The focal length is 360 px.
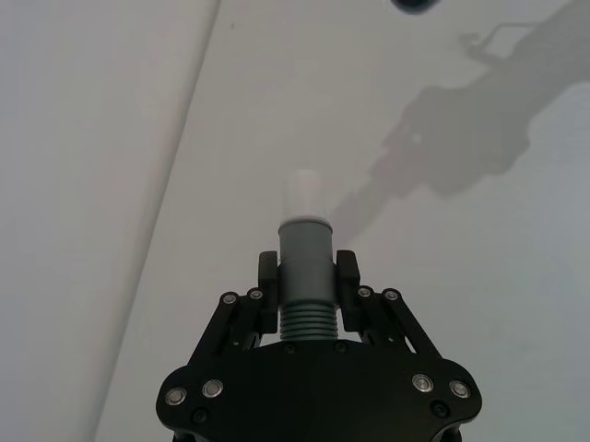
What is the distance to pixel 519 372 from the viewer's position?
18.5 cm

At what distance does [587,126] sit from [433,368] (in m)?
0.240

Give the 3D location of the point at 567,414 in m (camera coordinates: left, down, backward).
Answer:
(-0.130, 0.092, -0.172)

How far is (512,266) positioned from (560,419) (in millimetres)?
79

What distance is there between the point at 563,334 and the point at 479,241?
65mm

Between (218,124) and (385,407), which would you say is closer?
(385,407)

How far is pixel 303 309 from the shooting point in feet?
0.452

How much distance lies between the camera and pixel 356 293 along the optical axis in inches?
5.52

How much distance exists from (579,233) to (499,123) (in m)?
0.096

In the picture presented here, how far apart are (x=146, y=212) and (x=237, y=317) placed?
204 millimetres

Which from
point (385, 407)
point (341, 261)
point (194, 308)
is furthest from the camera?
point (194, 308)

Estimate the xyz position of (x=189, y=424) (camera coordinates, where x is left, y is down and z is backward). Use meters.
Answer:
(0.025, 0.048, -0.085)

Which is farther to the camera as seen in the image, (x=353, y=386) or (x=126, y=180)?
(x=126, y=180)

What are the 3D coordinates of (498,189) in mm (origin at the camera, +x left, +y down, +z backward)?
(-135, -22, -238)

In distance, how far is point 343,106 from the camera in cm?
31.4

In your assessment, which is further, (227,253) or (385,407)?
(227,253)

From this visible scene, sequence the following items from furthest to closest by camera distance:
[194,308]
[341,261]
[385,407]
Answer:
[194,308] > [341,261] > [385,407]

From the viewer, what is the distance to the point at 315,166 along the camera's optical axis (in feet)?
0.939

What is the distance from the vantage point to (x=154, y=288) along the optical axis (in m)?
0.263

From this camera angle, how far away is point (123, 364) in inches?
9.37

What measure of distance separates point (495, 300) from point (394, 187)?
9.9cm

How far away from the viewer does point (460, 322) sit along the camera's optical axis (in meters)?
0.203

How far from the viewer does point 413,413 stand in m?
0.085
